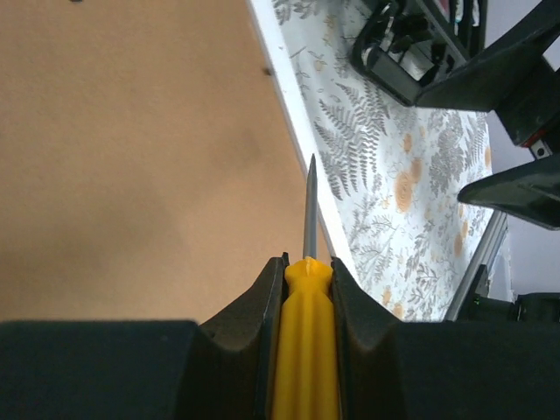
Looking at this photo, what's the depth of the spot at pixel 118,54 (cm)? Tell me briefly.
16.6 cm from the camera.

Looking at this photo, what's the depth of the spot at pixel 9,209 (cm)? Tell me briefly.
14.1 cm from the camera.

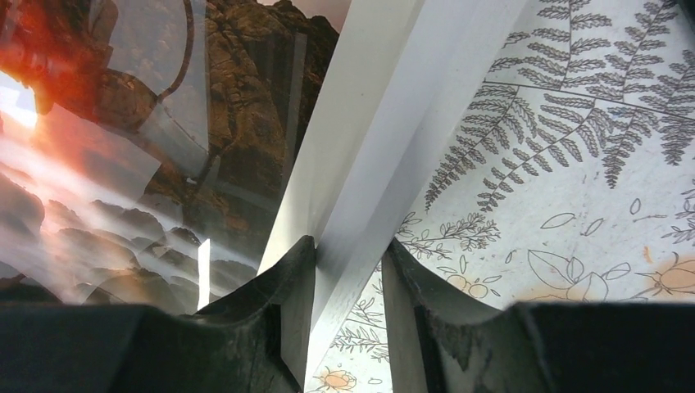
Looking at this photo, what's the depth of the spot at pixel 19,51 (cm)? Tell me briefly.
14.6 cm from the camera.

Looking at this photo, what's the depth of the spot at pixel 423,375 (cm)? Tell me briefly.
6.8 cm from the camera.

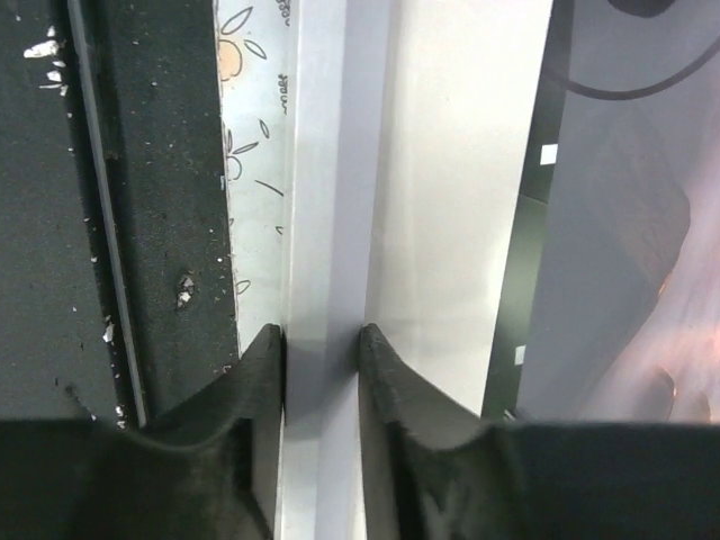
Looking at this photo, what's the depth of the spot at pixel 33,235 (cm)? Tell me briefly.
13.1 cm from the camera.

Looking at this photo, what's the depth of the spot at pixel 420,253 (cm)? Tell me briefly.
15.5 cm from the camera.

